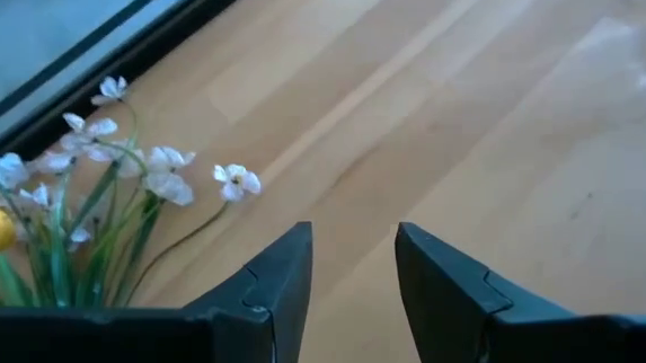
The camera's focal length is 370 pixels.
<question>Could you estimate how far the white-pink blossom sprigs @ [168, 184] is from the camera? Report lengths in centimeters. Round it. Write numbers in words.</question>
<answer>twenty-five centimetres</answer>
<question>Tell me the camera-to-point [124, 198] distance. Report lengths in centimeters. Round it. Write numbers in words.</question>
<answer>twenty-five centimetres</answer>
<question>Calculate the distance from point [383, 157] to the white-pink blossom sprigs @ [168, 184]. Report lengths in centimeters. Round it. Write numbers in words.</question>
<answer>fifteen centimetres</answer>
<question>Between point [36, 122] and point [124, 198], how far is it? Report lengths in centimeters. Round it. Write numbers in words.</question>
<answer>eleven centimetres</answer>
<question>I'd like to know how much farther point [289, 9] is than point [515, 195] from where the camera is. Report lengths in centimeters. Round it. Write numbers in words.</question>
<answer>seven centimetres</answer>
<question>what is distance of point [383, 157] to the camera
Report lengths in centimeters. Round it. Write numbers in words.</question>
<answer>twenty-six centimetres</answer>
